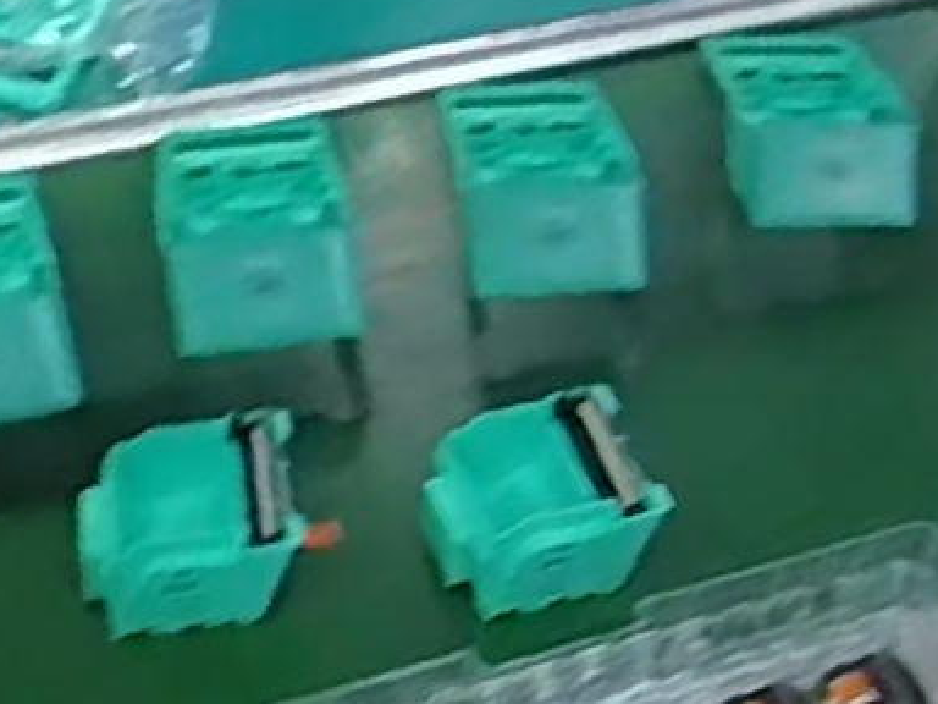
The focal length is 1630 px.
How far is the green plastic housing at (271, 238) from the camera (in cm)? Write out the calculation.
Endpoints: (236, 128), (266, 350)
Actual size ≈ 10.6 cm
Size in pixels = √((266 − 236)² + (350 − 128)²) = 224 px
Distance = focal length × actual size ÷ size in pixels = 1630 × 10.6 ÷ 224 = 77.1 cm
